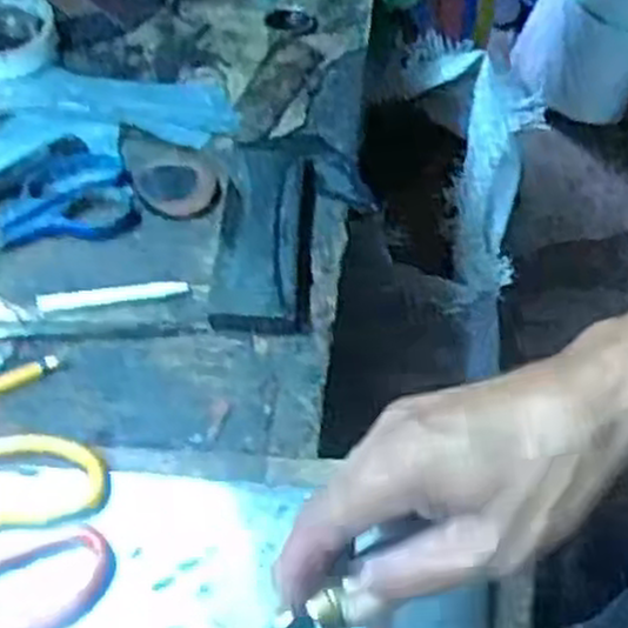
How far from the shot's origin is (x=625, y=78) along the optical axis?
6.381 ft

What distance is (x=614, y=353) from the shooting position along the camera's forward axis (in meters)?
0.327

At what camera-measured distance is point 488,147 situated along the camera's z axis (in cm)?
93.4

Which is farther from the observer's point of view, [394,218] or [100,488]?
[394,218]

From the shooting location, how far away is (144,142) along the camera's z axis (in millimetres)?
679

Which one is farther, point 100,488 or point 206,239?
point 206,239

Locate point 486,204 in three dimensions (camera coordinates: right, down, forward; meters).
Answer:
(0.176, -0.113, 0.932)

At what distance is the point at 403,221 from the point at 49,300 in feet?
1.385

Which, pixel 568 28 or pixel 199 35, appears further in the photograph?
pixel 568 28

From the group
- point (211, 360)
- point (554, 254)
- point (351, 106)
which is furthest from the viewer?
point (554, 254)

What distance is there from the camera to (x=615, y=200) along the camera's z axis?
5.956 ft

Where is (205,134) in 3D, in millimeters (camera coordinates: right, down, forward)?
(-80, -136, 720)

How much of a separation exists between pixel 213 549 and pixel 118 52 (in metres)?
0.498

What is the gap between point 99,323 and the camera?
56.8 cm

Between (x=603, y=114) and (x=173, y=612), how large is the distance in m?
1.832

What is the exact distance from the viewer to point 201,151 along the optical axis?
688 millimetres

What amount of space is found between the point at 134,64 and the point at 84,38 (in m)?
0.062

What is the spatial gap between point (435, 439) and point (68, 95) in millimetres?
524

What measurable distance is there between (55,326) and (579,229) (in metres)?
1.412

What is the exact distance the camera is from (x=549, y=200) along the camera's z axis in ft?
5.904

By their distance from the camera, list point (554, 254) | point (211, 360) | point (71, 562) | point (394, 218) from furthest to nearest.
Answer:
point (554, 254)
point (394, 218)
point (211, 360)
point (71, 562)

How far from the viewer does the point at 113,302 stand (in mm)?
577

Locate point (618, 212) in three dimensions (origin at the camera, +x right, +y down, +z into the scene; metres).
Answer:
(0.614, -0.206, 1.811)
